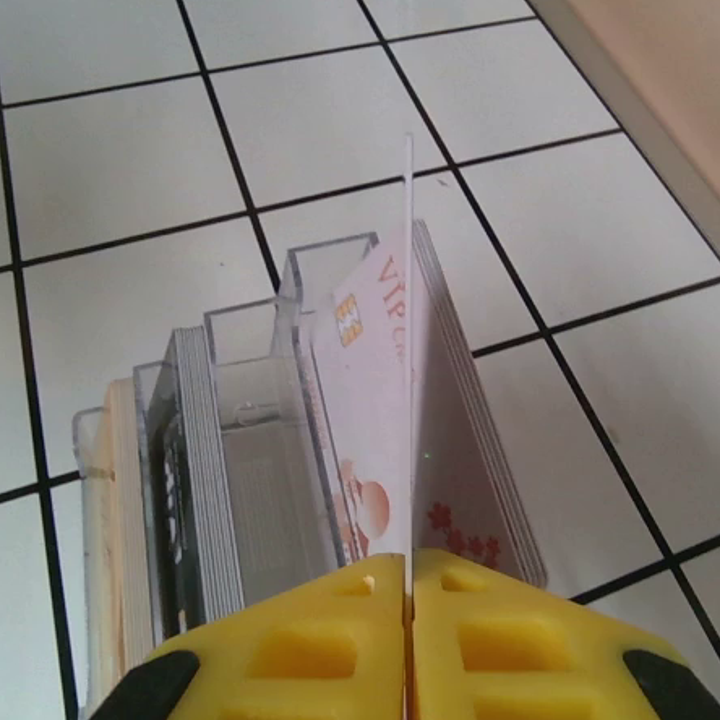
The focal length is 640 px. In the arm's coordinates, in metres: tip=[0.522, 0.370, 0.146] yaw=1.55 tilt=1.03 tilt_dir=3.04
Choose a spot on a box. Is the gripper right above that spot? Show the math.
Box: pixel (248, 443)
Where the gripper would land: (356, 675)
Error right in the picture ~ -0.033 m
Error up in the picture ~ 0.046 m
Picture right, in the arm's axes = (cos(yaw), sin(yaw)) = (cos(1.55), sin(1.55)) = (0.021, 1.000)
Picture up, in the arm's axes = (-sin(yaw), cos(yaw)) = (-1.000, 0.021)
Move = error right * picture right + error up * picture up = -0.033 * (0.021, 1.000) + 0.046 * (-1.000, 0.021) = (-0.047, -0.032) m
Target = tip + move = (0.522, 0.370) + (-0.047, -0.032) = (0.475, 0.338) m
Distance to move = sqrt((-0.047)**2 + (-0.032)**2) = 0.057 m
Lined up (within 0.02 m)? 0.057 >= 0.02, so no
